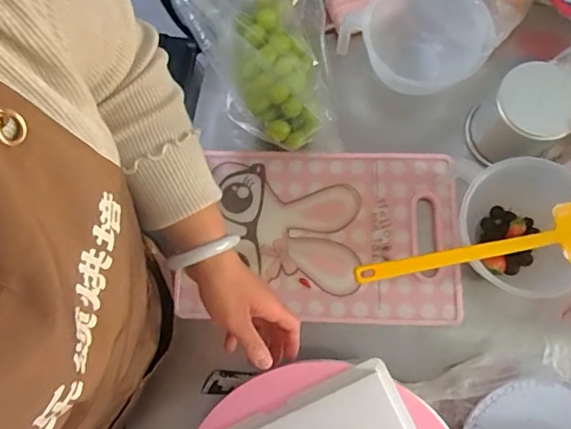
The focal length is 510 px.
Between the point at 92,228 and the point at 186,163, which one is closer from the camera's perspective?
the point at 92,228

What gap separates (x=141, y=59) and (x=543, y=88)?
468mm

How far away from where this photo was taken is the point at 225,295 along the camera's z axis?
47.5 centimetres

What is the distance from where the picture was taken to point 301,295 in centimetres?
64.6

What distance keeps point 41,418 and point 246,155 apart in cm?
44.1

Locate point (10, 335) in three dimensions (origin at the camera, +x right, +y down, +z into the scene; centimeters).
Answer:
(-15.0, 6.6, 27.7)

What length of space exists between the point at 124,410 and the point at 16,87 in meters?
0.355

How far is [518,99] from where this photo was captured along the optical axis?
24.72 inches

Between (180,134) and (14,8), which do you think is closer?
(14,8)

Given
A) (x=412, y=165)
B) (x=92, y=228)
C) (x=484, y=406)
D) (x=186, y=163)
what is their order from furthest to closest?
(x=412, y=165) > (x=484, y=406) > (x=186, y=163) > (x=92, y=228)

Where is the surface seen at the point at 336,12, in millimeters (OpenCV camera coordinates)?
(72, -284, 722)

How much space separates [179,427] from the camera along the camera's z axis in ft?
2.452

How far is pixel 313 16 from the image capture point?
2.154 ft

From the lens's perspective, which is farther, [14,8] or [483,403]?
[483,403]

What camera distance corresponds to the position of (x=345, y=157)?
68.9 centimetres

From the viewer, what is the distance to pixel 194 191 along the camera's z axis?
18.63 inches

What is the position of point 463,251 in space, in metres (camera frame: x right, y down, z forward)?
(0.192, 0.040, 0.560)

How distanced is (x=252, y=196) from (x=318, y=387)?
267 mm

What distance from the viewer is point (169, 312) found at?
55.9cm

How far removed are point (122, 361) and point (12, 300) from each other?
148 mm

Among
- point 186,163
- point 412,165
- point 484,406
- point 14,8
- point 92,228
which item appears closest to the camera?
point 14,8

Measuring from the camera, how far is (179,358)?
0.776m

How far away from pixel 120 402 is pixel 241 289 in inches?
6.49
